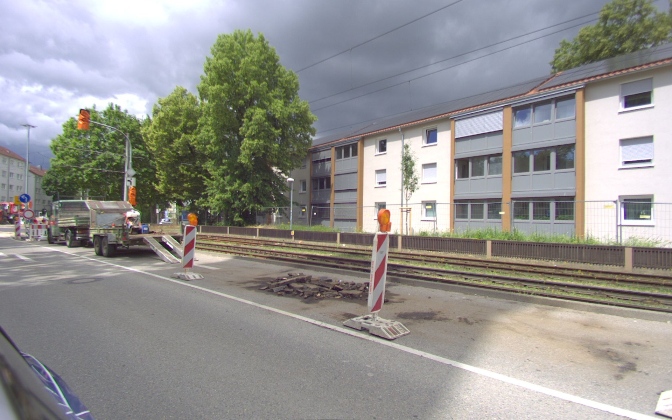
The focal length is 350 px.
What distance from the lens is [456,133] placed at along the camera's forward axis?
74.6 feet

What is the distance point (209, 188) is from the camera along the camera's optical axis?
31.6 metres

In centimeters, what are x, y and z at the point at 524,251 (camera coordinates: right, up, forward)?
(671, -142, 1208)

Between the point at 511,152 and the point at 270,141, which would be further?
the point at 270,141

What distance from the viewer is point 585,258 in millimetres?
10881

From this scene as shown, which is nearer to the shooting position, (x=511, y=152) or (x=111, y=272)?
(x=111, y=272)

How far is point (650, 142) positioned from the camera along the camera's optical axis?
15.8 meters

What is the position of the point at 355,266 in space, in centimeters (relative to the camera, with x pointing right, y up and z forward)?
(80, -180, 1121)

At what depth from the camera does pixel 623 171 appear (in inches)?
645

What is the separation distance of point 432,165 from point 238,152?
17276mm

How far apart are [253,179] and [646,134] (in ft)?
83.2

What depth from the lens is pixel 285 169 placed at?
103 feet

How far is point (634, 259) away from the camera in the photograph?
33.0 feet

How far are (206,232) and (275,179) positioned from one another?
7.31m

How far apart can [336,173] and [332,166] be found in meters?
0.88

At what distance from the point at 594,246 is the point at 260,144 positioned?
22845 millimetres

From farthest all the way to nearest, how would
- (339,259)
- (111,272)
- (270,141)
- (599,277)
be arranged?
(270,141)
(339,259)
(111,272)
(599,277)

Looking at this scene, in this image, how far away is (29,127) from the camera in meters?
43.9

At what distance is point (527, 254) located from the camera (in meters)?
12.0

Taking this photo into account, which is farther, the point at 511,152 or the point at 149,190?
the point at 149,190

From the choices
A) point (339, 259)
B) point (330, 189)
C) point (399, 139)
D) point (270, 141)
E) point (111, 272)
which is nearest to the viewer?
point (111, 272)

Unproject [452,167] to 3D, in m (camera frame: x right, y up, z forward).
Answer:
(7.96, 2.65, 22.87)

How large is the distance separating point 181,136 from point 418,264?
99.0ft
